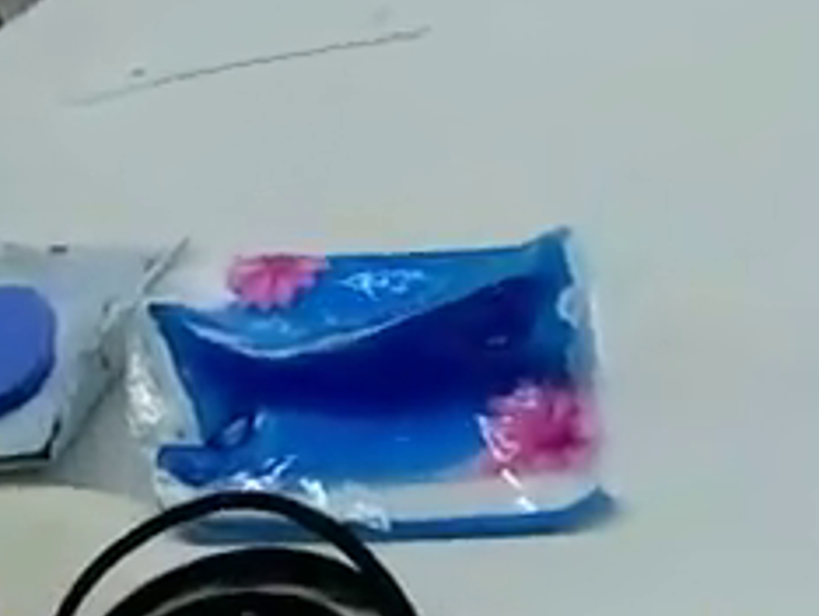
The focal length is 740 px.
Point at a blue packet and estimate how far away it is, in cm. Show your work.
Position in the image: (404, 393)
Edges: (134, 413), (592, 379)
Size in pixels = √((592 − 134)² + (413 − 379)²) = 459 px
Real size ≈ 13.4 cm
Depth = focal length × real size / size in pixels = 740 × 13.4 / 459 = 21.6 cm
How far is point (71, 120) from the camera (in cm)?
49.4
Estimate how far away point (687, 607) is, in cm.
15.4
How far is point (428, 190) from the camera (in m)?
0.30
